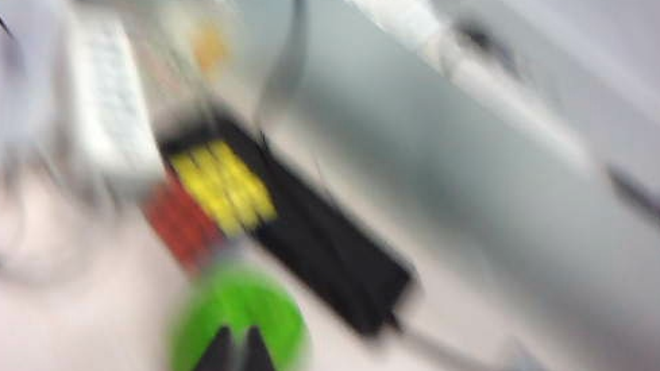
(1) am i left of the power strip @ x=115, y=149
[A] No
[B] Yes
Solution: A
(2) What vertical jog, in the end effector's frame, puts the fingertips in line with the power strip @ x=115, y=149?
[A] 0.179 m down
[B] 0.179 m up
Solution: A
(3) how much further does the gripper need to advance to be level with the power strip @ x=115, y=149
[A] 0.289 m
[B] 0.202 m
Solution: A
